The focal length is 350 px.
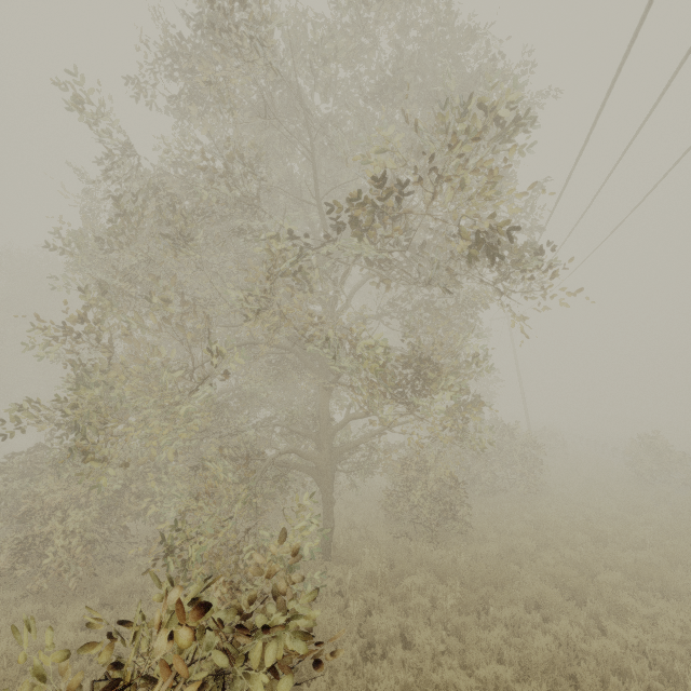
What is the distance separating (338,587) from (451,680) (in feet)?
11.2

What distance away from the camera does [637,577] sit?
30.4 ft

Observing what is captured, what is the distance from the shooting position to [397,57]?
872 cm

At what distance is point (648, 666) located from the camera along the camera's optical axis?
21.1 ft

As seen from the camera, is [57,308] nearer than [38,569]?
No

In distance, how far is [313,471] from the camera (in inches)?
390

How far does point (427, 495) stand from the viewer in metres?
11.3

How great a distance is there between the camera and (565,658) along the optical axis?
5.95 metres

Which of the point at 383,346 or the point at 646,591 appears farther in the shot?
the point at 646,591

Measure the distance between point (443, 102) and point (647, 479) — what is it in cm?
2119

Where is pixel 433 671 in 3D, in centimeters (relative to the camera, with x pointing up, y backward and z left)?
(-577, -612, -156)

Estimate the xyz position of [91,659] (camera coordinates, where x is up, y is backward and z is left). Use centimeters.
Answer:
(-598, -658, 484)

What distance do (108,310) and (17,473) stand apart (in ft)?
27.1

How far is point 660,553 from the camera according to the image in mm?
10148

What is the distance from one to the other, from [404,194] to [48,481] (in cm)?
1110

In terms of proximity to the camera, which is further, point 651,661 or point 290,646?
point 651,661

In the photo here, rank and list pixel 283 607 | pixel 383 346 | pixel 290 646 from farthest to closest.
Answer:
pixel 383 346
pixel 283 607
pixel 290 646

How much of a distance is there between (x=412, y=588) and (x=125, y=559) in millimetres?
8242

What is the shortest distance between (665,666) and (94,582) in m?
12.4

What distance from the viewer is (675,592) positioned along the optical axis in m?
8.47

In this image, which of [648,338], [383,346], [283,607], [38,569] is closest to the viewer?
[283,607]

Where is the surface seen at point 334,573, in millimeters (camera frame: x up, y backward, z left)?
(-5804, -8781, 288)

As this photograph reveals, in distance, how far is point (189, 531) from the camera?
19.0 ft
